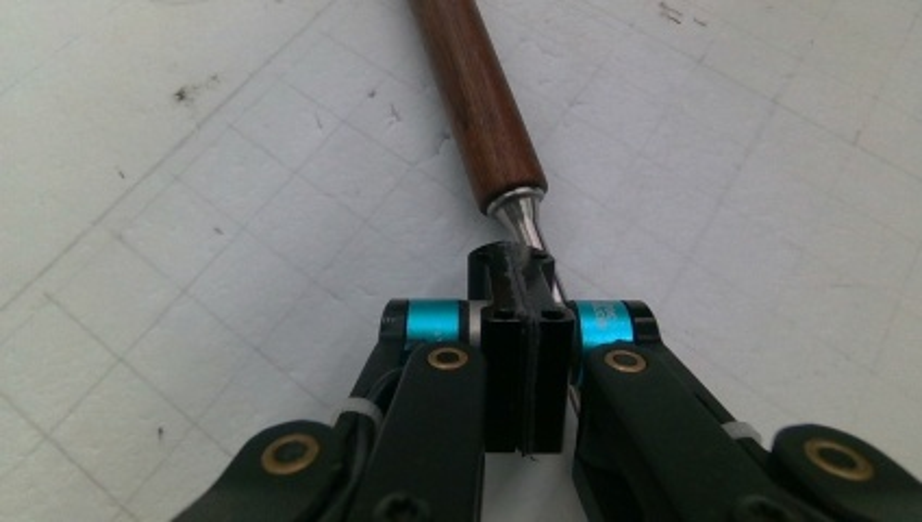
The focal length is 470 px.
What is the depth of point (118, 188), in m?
0.119
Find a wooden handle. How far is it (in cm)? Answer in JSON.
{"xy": [490, 135], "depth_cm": 10.6}
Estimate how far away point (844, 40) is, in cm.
14.4
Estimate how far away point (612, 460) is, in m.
0.062
